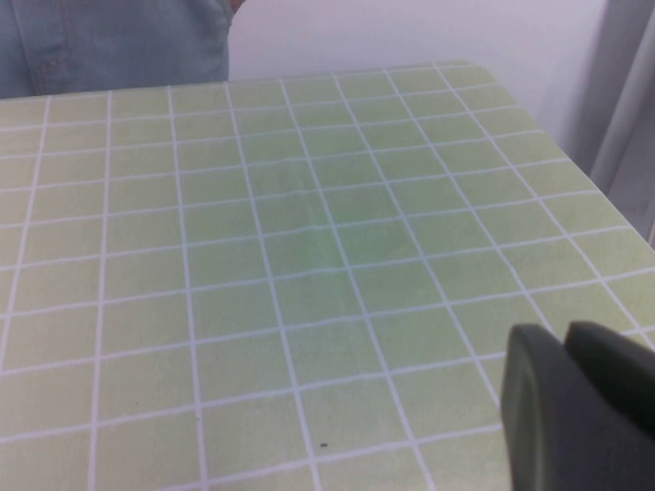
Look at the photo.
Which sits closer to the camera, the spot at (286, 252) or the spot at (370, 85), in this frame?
The spot at (286, 252).
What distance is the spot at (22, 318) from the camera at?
40.7 centimeters.
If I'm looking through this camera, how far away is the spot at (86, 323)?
40.8 centimeters.
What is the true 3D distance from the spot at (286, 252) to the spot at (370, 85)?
33.5 centimeters.
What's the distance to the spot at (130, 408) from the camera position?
35.9 centimeters.
